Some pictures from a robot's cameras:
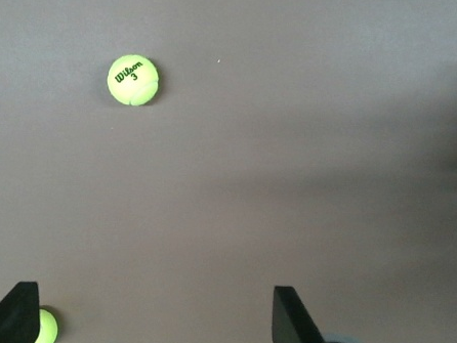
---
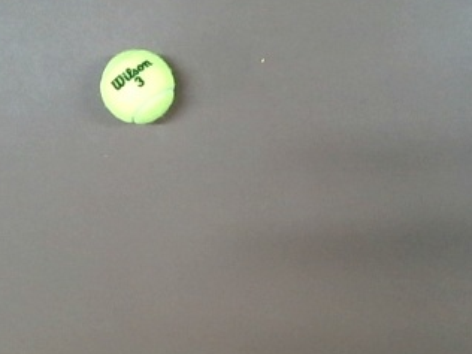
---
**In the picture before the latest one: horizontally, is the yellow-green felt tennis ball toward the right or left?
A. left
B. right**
A. left

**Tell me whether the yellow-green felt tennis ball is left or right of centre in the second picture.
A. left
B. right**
A. left

